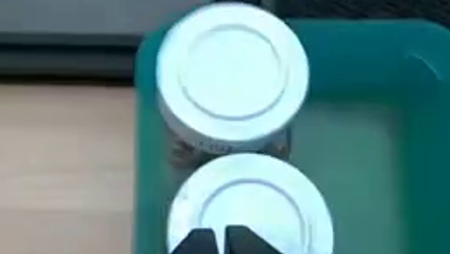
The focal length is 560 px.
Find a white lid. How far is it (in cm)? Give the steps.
Pixel: (231, 59)
Endpoints: (157, 78), (307, 78)
Size in the image = 307 - 157 = 150 px
True size ≈ 4.3 cm
Depth = focal length · true size / size in the image = 560 · 4.3 / 150 = 16.1 cm
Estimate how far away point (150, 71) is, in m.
0.211
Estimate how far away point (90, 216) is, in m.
0.261
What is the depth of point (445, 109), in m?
0.224
